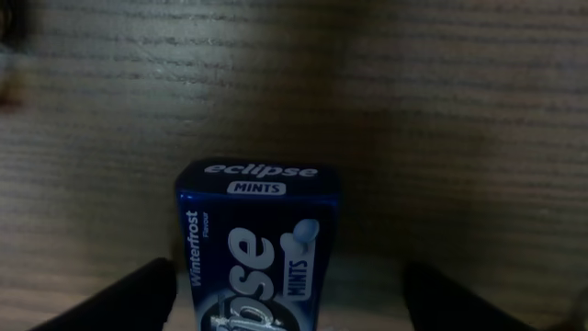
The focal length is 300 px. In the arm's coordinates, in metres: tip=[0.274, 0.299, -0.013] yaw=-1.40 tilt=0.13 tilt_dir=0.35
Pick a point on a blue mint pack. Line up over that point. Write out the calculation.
Blue mint pack: pixel (258, 206)
Where the gripper would land: (293, 260)
Gap right in the picture ≈ -0.008 m
Gap up in the picture ≈ 0.033 m
Picture right, in the arm's axes = (cos(yaw), sin(yaw)) = (cos(-1.40), sin(-1.40)) = (0.170, -0.985)
Picture up, in the arm's axes = (-sin(yaw), cos(yaw)) = (0.985, 0.170)
Move = gap right × picture right + gap up × picture up = -0.008 × (0.170, -0.985) + 0.033 × (0.985, 0.170) = (0.031, 0.013) m
New position = tip + move = (0.274, 0.299) + (0.031, 0.013) = (0.305, 0.312) m
Length of the move = √(0.031² + 0.013²) = 0.034 m
Lined up before moving (within 0.02 m)? 0.034 ≥ 0.02, so no
